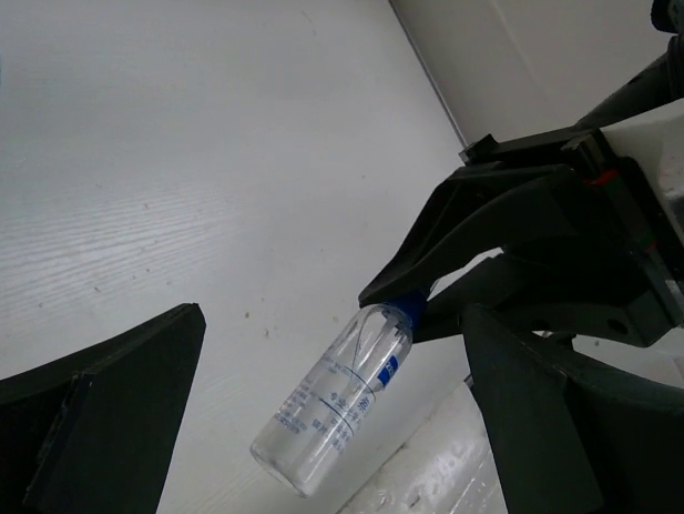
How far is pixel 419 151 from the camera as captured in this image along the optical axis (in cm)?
72.2

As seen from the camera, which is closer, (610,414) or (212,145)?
(610,414)

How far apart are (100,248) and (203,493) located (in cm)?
21.6

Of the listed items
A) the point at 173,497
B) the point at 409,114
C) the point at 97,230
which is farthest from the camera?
the point at 409,114

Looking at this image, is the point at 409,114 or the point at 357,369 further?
the point at 409,114

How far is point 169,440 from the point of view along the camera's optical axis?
0.12 m

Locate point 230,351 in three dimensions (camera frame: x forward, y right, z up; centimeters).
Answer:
(39.9, -10.3, -8.7)

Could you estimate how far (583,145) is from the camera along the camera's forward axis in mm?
138

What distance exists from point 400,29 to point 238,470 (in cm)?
80.1

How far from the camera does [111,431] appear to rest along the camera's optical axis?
0.09 metres

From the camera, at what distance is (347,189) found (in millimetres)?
577

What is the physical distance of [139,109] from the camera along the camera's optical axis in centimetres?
42.7

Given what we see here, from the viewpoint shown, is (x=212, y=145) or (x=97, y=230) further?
(x=212, y=145)

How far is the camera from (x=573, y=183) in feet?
0.44

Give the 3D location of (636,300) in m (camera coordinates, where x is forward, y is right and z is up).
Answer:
(0.141, 0.098, -0.014)

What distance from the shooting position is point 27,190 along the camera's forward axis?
0.34 m

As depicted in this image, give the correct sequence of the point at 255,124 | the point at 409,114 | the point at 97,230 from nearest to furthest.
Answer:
the point at 97,230, the point at 255,124, the point at 409,114

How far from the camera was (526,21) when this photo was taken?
2.482 ft

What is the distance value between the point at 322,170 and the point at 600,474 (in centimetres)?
51.8

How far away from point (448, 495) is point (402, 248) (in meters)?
0.40

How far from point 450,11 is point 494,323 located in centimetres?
89.1

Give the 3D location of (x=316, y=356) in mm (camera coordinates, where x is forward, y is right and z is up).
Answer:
(455, -27, -105)

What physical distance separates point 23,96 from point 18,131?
3.6cm
